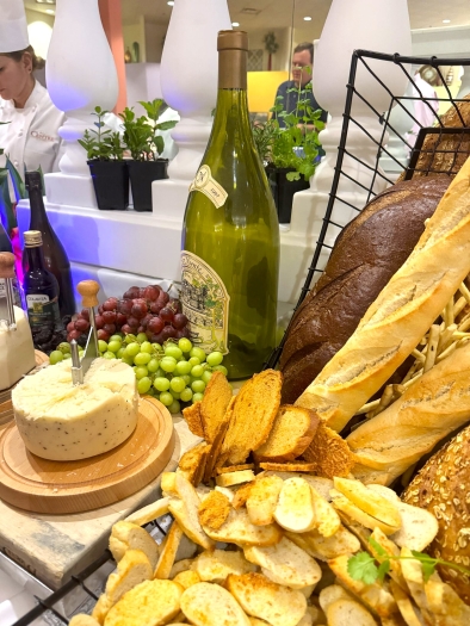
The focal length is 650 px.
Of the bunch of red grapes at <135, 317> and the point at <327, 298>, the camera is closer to the point at <327, 298>.
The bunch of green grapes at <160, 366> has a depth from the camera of 87.8 cm.
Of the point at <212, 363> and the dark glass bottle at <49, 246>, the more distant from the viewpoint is the dark glass bottle at <49, 246>.
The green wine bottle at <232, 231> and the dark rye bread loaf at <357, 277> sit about 24.7 cm from each other.
